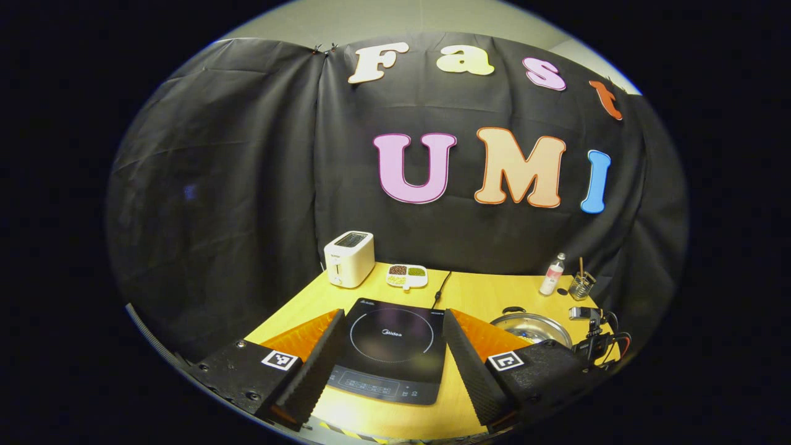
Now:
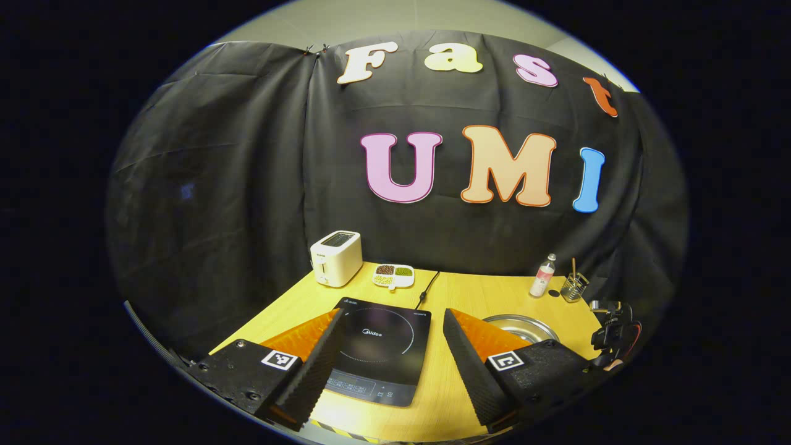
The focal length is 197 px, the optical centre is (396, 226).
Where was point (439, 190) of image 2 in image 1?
[452, 190]
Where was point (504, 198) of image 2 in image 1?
[516, 199]
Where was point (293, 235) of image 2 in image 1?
[304, 236]
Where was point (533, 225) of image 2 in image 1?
[543, 225]
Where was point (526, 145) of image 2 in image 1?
[538, 147]
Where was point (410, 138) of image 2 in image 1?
[424, 139]
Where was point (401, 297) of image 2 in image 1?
[417, 297]
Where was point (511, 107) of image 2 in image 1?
[522, 110]
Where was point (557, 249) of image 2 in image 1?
[565, 249]
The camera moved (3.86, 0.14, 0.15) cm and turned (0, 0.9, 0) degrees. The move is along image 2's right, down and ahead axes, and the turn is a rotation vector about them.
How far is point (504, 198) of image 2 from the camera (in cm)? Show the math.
Match in image 1: (516, 199)
Lens distortion: too large to triangulate
Depth ≈ 59.7 cm
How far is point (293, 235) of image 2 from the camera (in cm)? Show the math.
Match in image 1: (304, 236)
Lens distortion: too large to triangulate
Depth ≈ 81.1 cm
